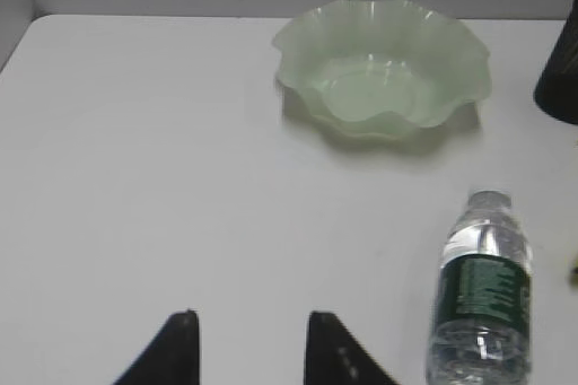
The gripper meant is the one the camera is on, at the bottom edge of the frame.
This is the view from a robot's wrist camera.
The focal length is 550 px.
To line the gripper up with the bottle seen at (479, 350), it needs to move 14.1 centimeters to the right.
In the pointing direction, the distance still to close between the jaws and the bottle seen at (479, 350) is 18.6 centimeters.
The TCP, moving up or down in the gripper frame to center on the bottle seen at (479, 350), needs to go 12.9 centimeters down.
